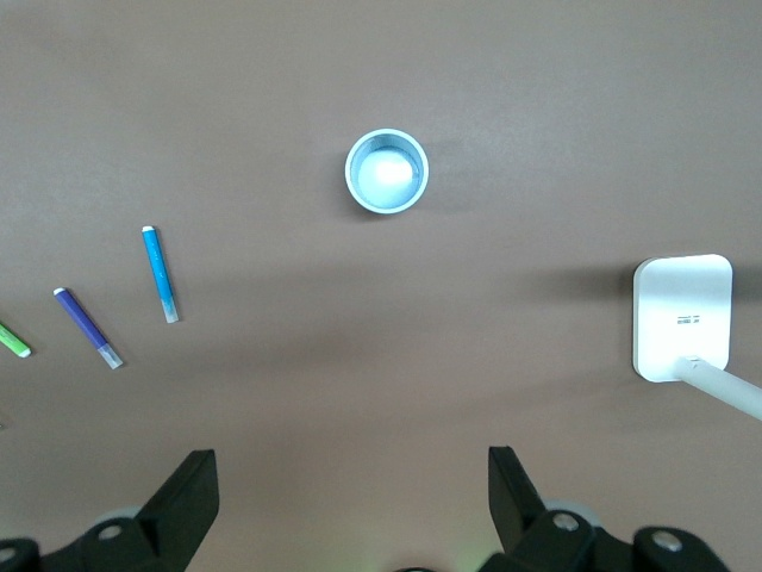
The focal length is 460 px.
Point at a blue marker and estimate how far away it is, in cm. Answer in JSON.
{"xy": [160, 274], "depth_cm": 61.5}
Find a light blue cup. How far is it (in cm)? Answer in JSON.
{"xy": [386, 172], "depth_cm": 58.3}
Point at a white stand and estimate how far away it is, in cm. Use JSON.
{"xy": [681, 316], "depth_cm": 59.9}
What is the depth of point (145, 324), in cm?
64.1
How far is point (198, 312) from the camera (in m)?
0.64
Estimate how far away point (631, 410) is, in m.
0.65
